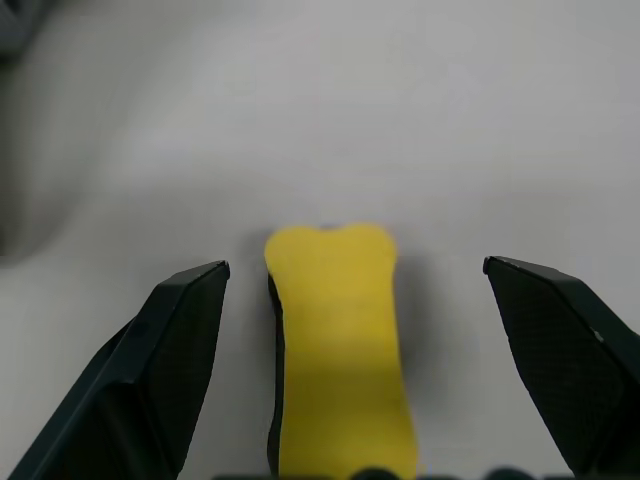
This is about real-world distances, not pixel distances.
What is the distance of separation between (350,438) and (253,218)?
7.0 cm

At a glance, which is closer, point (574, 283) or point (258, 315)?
point (574, 283)

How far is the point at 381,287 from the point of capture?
0.103 m

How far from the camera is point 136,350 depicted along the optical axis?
6.3 cm

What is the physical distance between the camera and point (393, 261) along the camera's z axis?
0.107m

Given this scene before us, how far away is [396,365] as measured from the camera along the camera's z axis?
9.5 cm

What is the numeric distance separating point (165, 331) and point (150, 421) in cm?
1.4

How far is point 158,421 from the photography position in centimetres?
6.3

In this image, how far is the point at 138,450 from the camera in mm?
61

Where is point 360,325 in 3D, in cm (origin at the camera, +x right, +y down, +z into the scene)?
(1.1, 2.1, 9.7)

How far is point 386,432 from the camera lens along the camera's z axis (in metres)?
0.087

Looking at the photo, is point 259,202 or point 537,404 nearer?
point 537,404

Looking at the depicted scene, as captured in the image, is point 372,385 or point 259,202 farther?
point 259,202

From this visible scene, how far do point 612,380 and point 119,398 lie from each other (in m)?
0.075

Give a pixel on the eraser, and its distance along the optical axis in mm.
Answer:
(340, 340), 95 mm

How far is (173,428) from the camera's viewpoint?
68 millimetres

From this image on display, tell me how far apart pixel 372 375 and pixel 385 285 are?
0.91 inches

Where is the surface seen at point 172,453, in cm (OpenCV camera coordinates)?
(-2.5, 3.7, 6.7)
